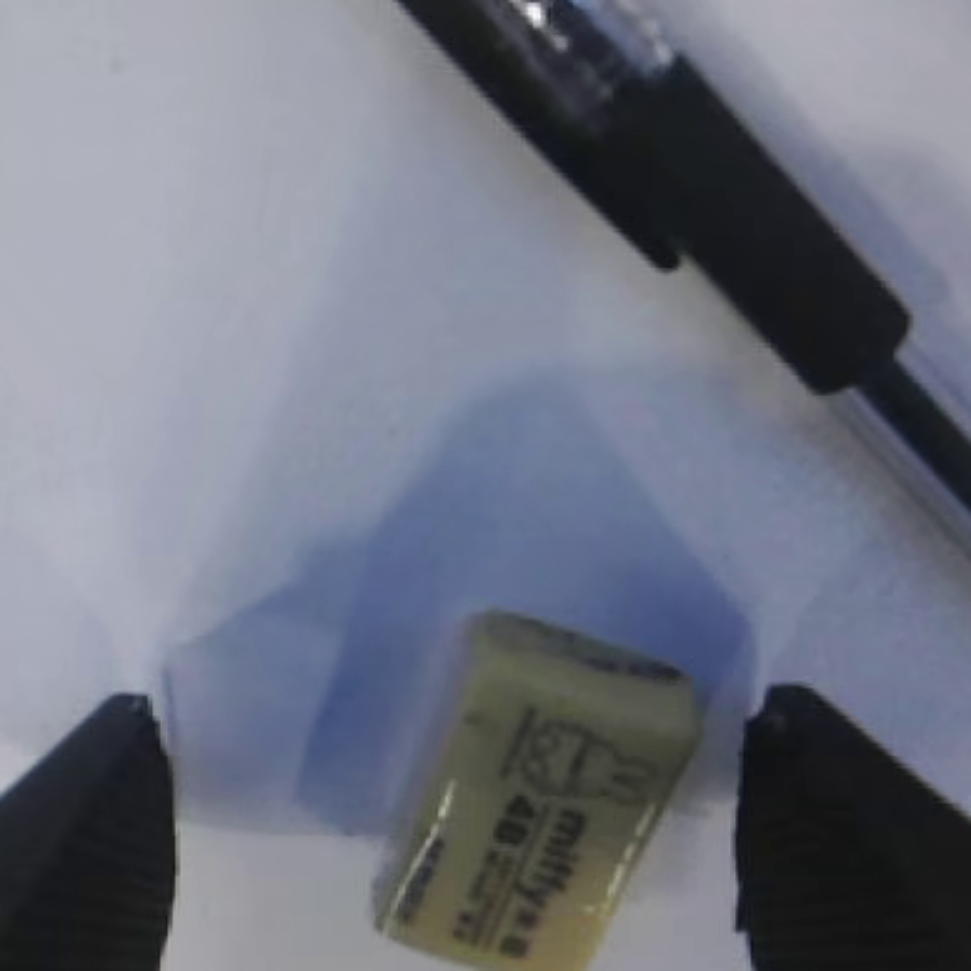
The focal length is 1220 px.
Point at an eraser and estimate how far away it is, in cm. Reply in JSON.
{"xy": [539, 802], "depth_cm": 11.4}
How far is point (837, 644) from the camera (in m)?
0.122
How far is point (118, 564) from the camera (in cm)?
12.1
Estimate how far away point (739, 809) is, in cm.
11.6
